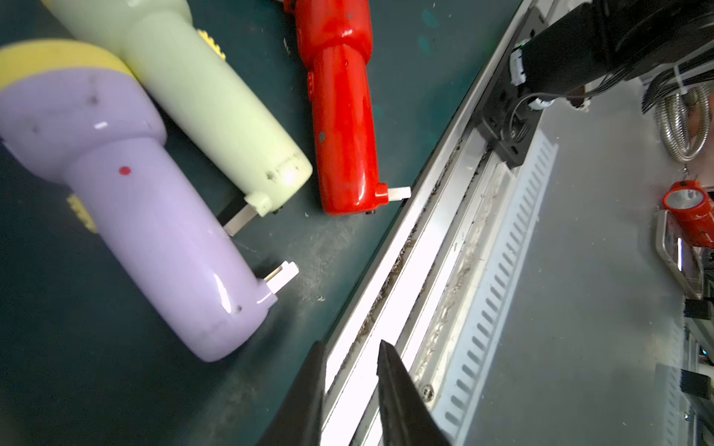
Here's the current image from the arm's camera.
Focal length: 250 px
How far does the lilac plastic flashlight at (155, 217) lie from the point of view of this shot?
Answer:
9.4 centimetres
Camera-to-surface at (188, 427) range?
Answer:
11.9 centimetres
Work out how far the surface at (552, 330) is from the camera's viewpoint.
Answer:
24.4 centimetres
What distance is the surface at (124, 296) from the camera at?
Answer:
11.5 centimetres
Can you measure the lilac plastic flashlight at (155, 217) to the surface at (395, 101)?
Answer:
17.3 centimetres
